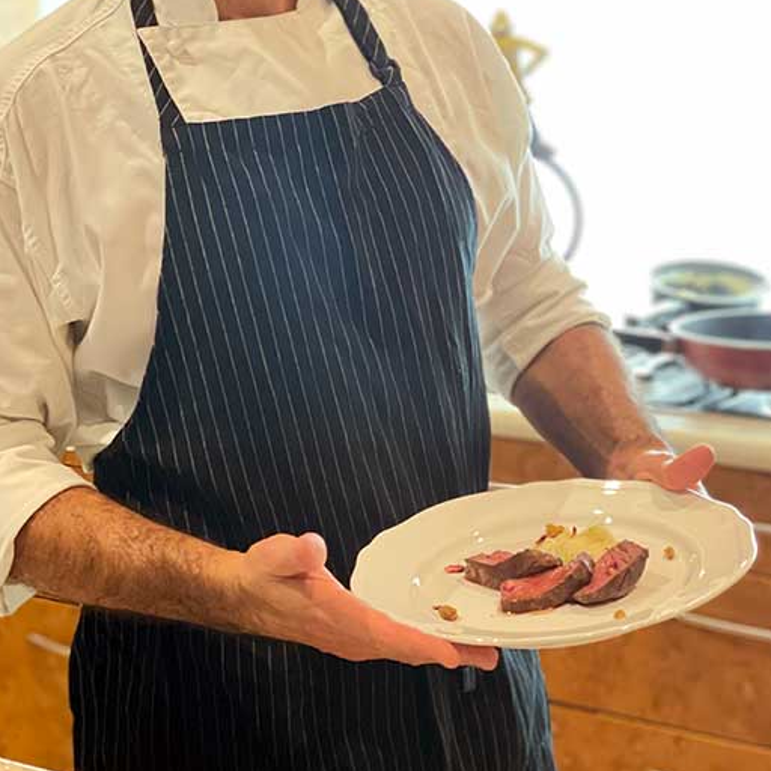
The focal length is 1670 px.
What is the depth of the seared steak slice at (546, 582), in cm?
128.2
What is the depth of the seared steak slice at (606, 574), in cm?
128.7
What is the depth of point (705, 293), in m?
2.617
